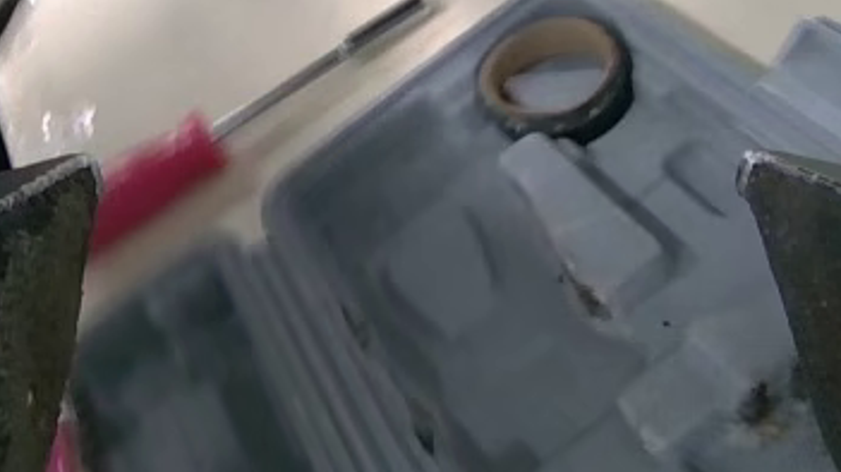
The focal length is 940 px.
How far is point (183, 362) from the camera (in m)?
0.261
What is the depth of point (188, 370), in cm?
25.9
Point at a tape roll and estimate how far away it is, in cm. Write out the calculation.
Position in the image: (549, 39)
Edges: (478, 80), (628, 80)
Size in pixels = 628 − 478 = 150 px
True size ≈ 4.2 cm
Distance from the camera = focal length × true size ÷ size in pixels = 940 × 4.2 ÷ 150 = 26.3 cm
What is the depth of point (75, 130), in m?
0.385
